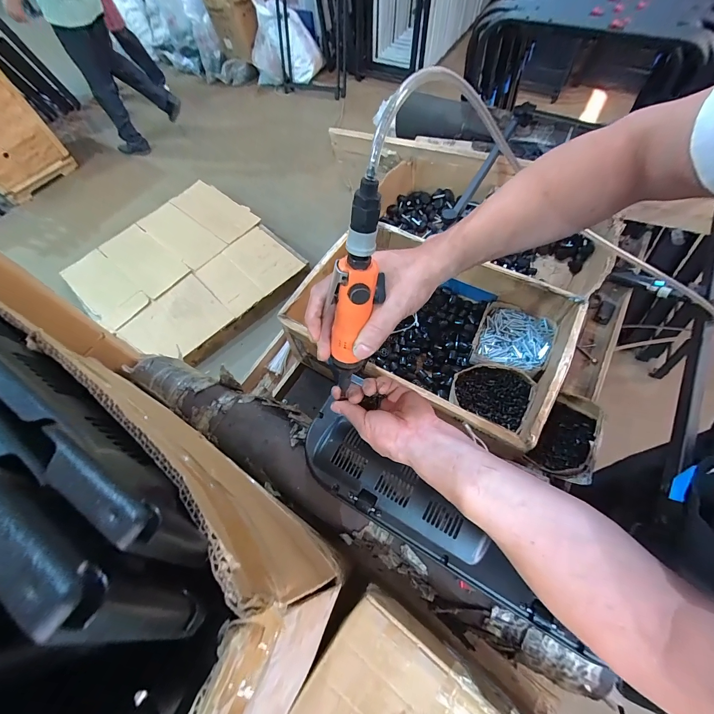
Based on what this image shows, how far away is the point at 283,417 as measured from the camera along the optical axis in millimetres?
588

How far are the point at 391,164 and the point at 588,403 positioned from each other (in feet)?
2.754

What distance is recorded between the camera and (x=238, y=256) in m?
1.827

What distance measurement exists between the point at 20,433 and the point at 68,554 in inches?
4.27

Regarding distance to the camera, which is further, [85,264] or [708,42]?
[85,264]

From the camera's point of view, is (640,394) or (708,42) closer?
(708,42)

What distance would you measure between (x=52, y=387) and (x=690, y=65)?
1224 mm

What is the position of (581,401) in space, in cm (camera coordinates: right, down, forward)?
(45.8, 9.1, 68.6)

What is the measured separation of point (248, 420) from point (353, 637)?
0.338m

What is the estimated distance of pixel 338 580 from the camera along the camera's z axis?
376mm

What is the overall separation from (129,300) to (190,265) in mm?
352

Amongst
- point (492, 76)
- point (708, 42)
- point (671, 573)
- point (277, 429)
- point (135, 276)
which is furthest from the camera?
point (135, 276)

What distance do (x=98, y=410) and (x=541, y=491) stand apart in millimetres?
382

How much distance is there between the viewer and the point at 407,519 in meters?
0.435

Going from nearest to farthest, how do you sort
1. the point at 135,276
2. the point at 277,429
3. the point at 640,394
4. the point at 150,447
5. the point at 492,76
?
the point at 150,447 → the point at 277,429 → the point at 492,76 → the point at 640,394 → the point at 135,276

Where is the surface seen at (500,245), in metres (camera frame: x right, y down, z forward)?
(0.153, -0.119, 0.357)

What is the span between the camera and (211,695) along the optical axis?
0.145 meters

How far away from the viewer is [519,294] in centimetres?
71.9

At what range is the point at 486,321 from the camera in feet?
2.498

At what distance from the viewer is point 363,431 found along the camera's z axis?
419 millimetres

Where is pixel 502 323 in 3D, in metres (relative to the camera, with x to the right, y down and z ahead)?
(0.328, -0.075, 0.754)

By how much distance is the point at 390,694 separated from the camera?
13.89 inches

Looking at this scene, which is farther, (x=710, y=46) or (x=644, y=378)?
(x=644, y=378)
